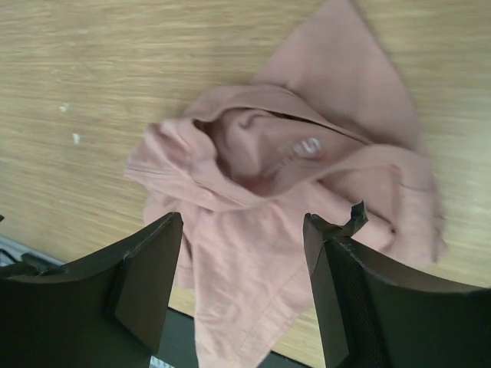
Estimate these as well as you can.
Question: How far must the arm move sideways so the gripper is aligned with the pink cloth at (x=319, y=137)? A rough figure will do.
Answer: 2 inches to the right, approximately.

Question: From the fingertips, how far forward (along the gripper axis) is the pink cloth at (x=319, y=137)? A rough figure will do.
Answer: Close to 4 inches.

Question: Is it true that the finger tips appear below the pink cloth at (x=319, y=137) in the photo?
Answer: Yes.

